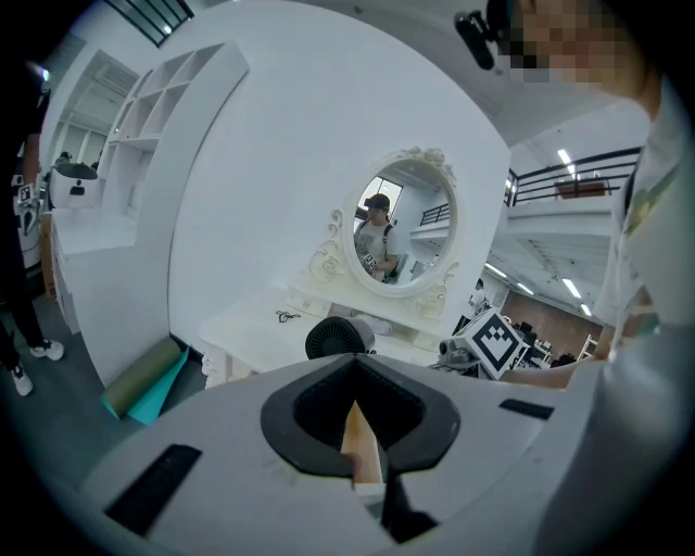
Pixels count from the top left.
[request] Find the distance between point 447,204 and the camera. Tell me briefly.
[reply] Looks like 68.5 centimetres.
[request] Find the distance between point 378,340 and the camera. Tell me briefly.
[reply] Looks like 58.7 centimetres.
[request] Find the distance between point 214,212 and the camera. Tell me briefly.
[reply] Looks like 64.4 centimetres.
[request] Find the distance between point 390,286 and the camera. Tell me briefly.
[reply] Looks like 72.3 centimetres.
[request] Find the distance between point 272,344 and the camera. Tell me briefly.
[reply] Looks like 37.8 centimetres.
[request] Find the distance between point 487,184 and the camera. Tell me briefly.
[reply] Looks like 64.8 centimetres.
